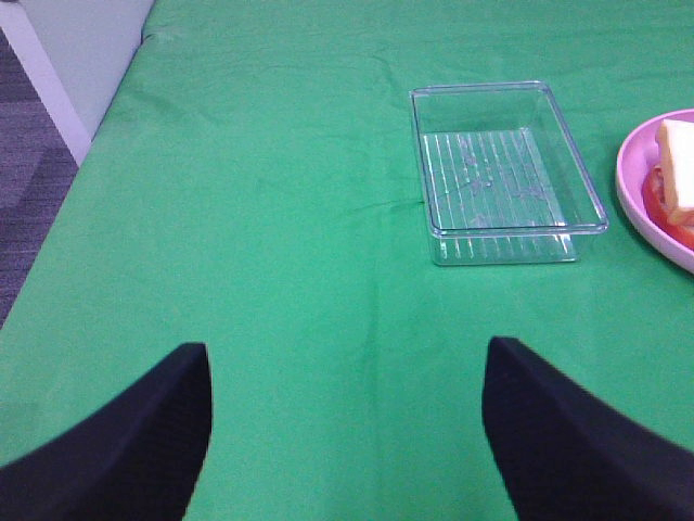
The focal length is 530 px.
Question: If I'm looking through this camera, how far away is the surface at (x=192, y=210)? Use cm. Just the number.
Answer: 49.3

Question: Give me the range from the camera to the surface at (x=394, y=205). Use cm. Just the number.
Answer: 48.9

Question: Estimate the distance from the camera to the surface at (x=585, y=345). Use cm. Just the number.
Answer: 39.2

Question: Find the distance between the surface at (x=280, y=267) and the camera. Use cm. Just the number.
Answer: 44.7

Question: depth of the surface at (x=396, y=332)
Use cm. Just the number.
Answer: 40.3

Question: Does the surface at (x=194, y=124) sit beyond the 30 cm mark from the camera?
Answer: Yep.

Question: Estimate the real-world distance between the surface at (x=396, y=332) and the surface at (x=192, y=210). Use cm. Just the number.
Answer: 22.3

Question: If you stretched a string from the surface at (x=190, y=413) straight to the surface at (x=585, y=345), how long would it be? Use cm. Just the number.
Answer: 35.5

